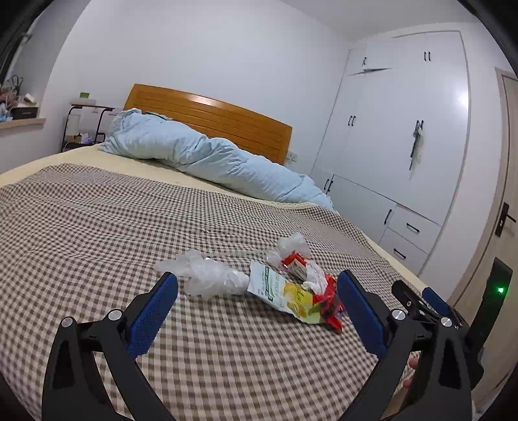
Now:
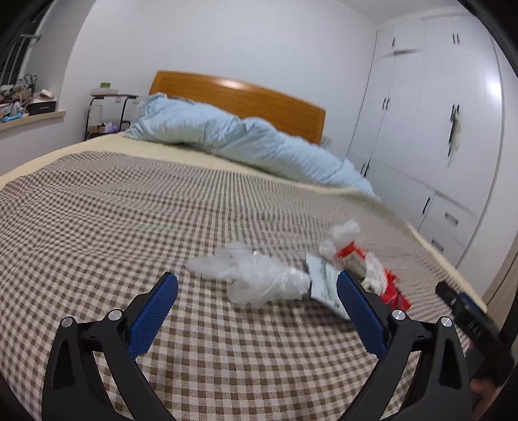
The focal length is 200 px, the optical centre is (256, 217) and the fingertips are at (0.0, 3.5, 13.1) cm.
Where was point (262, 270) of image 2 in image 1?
[208, 269]
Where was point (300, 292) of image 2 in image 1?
[236, 286]
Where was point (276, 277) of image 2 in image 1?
[219, 274]
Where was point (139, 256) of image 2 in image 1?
[117, 260]
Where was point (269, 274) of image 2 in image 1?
[214, 272]
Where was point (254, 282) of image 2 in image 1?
[201, 278]
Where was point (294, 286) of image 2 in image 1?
[232, 282]
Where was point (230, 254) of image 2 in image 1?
[187, 259]
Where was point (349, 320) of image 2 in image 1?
[285, 313]
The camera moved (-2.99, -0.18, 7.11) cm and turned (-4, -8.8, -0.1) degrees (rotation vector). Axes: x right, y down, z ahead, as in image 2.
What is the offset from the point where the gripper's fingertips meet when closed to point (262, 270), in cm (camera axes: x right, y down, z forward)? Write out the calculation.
Same point in image 1: (208, 269)
Lens distortion: too large to triangulate
Depth by eye ≈ 20.1 cm
Right of the camera = (x − centre x) × depth / focal length = (262 − 256) × 20.1 / 200 = 0.6 cm
Down from the camera = (y − centre y) × depth / focal length = (270 − 217) × 20.1 / 200 = 5.3 cm
From the fingertips = (right, down, depth) − fingertips = (0.6, 5.3, 20.1) − (0.0, 3.5, 13.1) = (0.6, 1.8, 7.0) cm
Would the fingertips close on that exact spot? no
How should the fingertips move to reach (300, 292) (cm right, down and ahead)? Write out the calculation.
Same point in image 1: (236, 286)
Lens distortion: too large to triangulate
Depth by eye ≈ 21.3 cm
Right of the camera ≈ 5.1 cm
Down from the camera ≈ 8.5 cm
From the fingertips = (right, down, depth) − fingertips = (5.1, 8.5, 21.3) − (0.0, 3.5, 13.1) = (5.1, 5.0, 8.2) cm
Would the fingertips close on that exact spot? no
